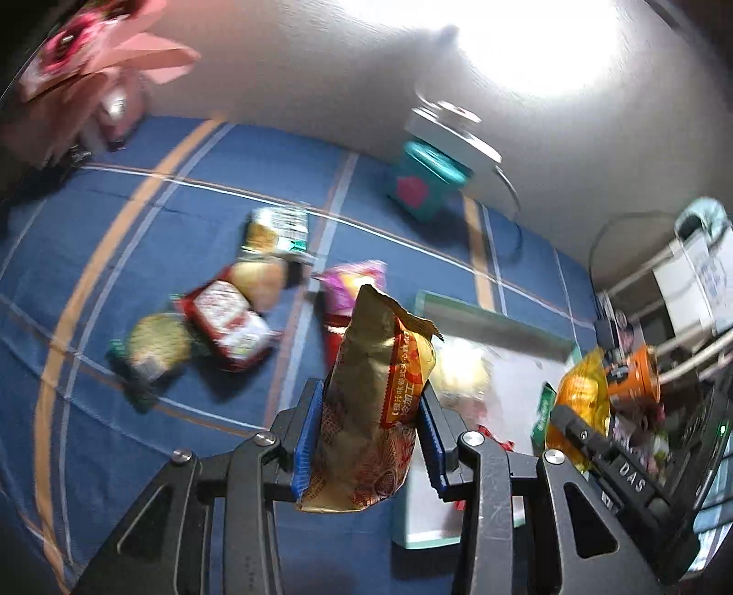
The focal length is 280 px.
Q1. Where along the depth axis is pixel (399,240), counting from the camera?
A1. I'd say 0.324 m.

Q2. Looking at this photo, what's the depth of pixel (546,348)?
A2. Looks like 0.341 m.

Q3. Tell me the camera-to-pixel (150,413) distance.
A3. I'd estimate 0.166 m.

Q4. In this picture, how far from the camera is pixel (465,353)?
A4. It's 0.232 m away.

